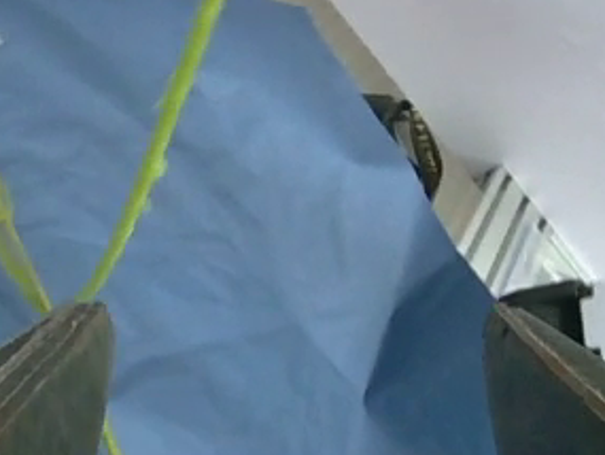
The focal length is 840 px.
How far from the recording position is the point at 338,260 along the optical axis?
601mm

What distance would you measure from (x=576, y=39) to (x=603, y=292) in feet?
1.00

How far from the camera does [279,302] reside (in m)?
0.56

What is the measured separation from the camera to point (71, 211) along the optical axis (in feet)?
1.59

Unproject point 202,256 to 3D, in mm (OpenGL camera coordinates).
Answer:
(-63, -18, -534)

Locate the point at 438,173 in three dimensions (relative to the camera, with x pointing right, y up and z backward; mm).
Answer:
(120, 48, -733)

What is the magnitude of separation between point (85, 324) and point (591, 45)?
0.69 metres

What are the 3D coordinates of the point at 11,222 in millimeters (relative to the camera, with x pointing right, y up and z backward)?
(-156, 3, -449)

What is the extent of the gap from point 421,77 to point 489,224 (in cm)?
15.7

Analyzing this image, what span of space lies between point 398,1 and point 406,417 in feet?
1.31

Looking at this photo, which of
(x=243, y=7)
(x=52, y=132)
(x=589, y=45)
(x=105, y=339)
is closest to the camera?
(x=105, y=339)

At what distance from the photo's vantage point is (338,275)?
59.7cm

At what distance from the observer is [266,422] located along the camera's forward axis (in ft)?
1.68

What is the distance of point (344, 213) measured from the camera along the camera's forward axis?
0.62 meters

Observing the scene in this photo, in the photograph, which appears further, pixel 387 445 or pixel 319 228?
pixel 319 228

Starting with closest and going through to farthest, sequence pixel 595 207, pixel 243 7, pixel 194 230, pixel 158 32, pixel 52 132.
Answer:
1. pixel 52 132
2. pixel 194 230
3. pixel 158 32
4. pixel 243 7
5. pixel 595 207

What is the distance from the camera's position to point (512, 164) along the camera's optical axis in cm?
83.1

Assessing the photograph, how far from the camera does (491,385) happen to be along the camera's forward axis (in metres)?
0.14

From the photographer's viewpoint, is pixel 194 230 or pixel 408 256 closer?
pixel 194 230

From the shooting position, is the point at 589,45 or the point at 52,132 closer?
the point at 52,132

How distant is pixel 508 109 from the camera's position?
796 millimetres

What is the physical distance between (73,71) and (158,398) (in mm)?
212

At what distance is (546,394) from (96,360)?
0.235ft
